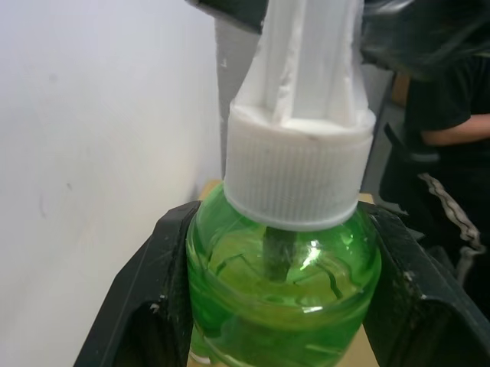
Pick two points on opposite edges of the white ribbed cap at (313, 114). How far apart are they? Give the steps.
Actual size: about 2.7 cm
Edge pixels: (230, 108), (374, 119)
Apparent size = sqrt((374 - 230)^2 + (119 - 108)^2) = 144 px
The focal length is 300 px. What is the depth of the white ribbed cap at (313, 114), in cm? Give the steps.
Distance = focal length * actual size / apparent size = 300 * 2.7 / 144 = 5.6 cm
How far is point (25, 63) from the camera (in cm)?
19.5
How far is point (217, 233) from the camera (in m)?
0.063
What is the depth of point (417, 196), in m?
0.847
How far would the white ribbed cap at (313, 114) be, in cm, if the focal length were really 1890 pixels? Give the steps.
Distance = focal length * actual size / apparent size = 1890 * 2.7 / 144 = 35.4 cm
